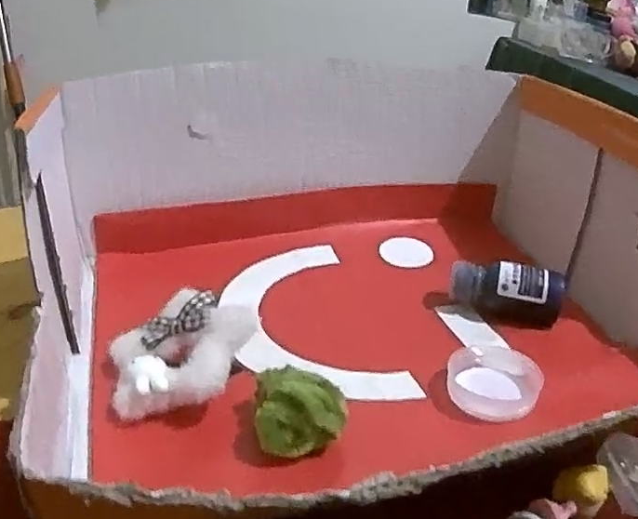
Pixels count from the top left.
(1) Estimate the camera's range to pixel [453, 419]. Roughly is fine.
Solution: 0.21 meters.
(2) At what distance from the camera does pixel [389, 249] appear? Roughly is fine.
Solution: 0.34 meters.
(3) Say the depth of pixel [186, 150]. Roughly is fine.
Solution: 0.31 meters.
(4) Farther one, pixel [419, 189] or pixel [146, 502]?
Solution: Pixel [419, 189].
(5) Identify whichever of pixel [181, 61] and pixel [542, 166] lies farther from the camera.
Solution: Pixel [181, 61].
